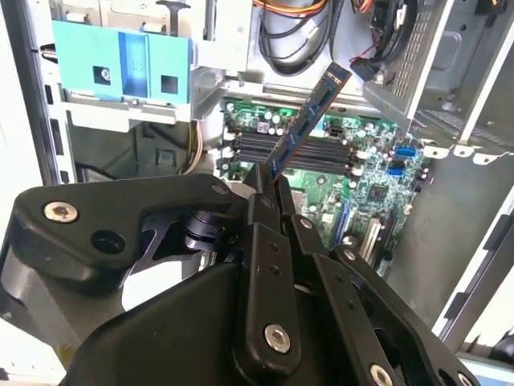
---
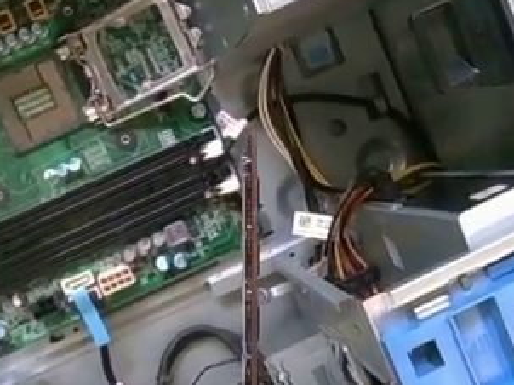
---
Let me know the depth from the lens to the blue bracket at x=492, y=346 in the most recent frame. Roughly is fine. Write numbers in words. Twenty-five centimetres.
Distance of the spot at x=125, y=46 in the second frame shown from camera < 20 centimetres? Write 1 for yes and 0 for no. 0
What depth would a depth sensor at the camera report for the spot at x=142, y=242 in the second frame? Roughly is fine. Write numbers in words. Thirty-six centimetres.
